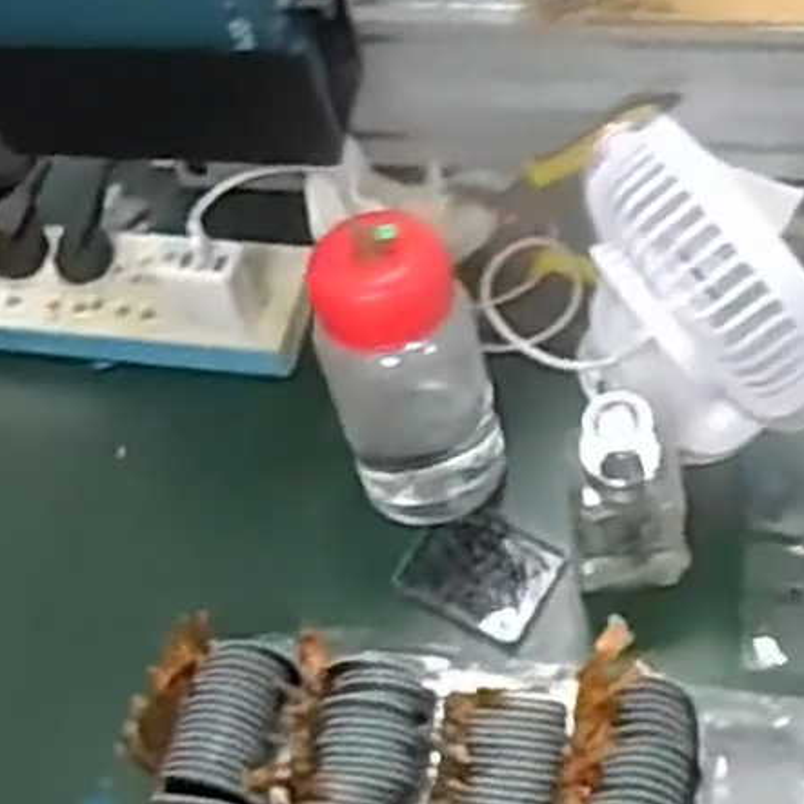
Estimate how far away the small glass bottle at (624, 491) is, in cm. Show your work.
Edges: (617, 389), (635, 588)
True size ≈ 9.5 cm
Size in pixels = √((635 − 617)² + (588 − 389)²) = 200 px
Focal length ≈ 1310 px
Distance from the camera = focal length × true size ÷ size in pixels = 1310 × 9.5 ÷ 200 = 62.2 cm
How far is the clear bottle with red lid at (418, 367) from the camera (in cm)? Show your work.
Edges: (353, 215), (456, 520)
True size ≈ 15.8 cm
Size in pixels = √((456 − 353)² + (520 − 215)²) = 322 px
Distance from the camera = focal length × true size ÷ size in pixels = 1310 × 15.8 ÷ 322 = 64.3 cm
